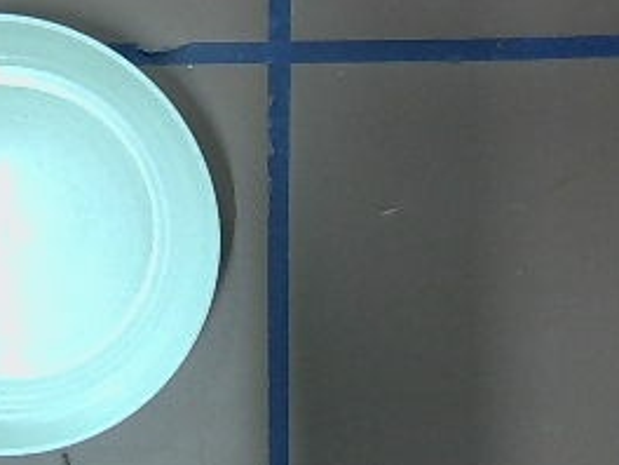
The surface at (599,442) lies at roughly 53.6 cm from the camera.
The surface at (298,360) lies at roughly 51.8 cm from the camera.
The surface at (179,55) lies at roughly 49.0 cm from the camera.
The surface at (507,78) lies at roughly 50.4 cm from the camera.
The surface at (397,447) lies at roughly 52.9 cm from the camera.
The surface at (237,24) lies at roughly 49.0 cm from the camera.
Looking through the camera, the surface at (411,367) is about 52.3 cm away.
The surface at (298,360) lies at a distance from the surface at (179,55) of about 15.2 cm.
